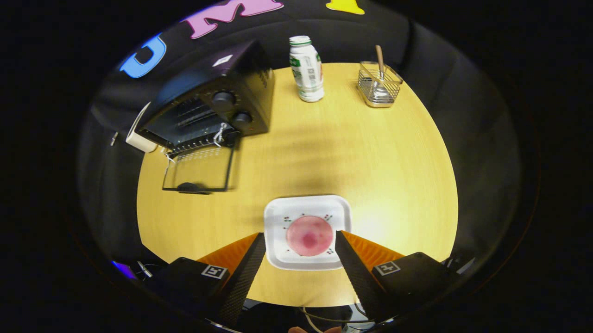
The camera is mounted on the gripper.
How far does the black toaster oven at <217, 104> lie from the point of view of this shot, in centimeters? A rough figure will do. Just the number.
19
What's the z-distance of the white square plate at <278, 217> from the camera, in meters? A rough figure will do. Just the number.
0.27
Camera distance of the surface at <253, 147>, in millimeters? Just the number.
324
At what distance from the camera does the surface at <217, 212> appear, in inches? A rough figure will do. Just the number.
12
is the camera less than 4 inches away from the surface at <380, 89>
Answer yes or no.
No.
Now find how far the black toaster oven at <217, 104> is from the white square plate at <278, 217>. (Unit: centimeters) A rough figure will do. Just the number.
25
